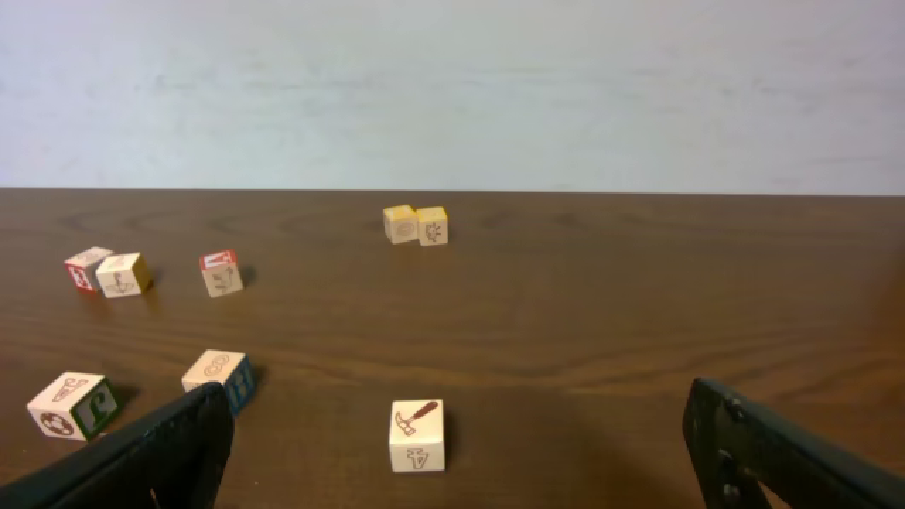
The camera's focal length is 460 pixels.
end effector tip to the small whitish printed cube at (74, 407) distance - 29.3 centimetres.
end effector tip to the hammer distance - 17.6 centimetres.
end effector tip to the whitish block at (400, 219) distance - 39.5 centimetres.
